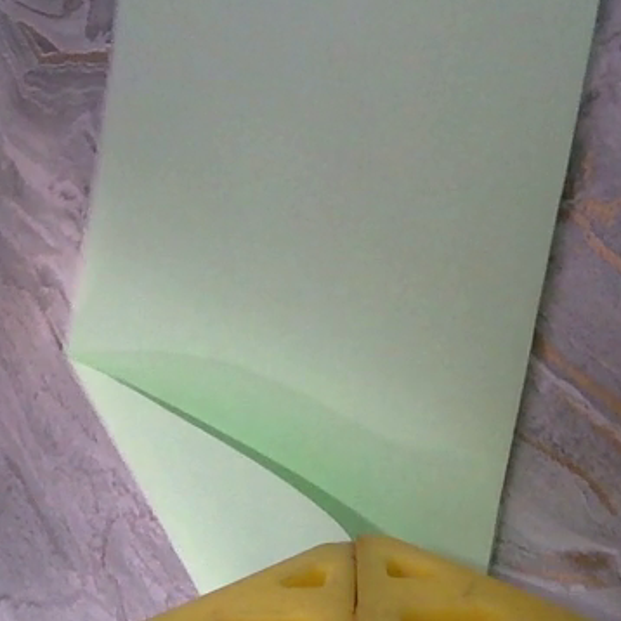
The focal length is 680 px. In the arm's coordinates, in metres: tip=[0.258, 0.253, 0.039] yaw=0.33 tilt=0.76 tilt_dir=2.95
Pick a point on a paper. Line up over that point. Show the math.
Paper: at (347, 195)
Spot straight below the gripper: (446, 521)
Error right in the picture ≈ -0.019 m
Error up in the picture ≈ 0.054 m
Picture right, in the arm's axes = (cos(yaw), sin(yaw)) = (cos(0.33), sin(0.33)) = (0.946, 0.324)
Picture up, in the arm's axes = (-sin(yaw), cos(yaw)) = (-0.324, 0.946)
Move = error right × picture right + error up × picture up = -0.019 × (0.946, 0.324) + 0.054 × (-0.324, 0.946) = (-0.035, 0.045) m
New position = tip + move = (0.258, 0.253) + (-0.035, 0.045) = (0.223, 0.298) m
Length of the move = √((-0.035)² + 0.045²) = 0.057 m
Lined up before moving (within 0.02 m)? 0.057 ≥ 0.02, so no
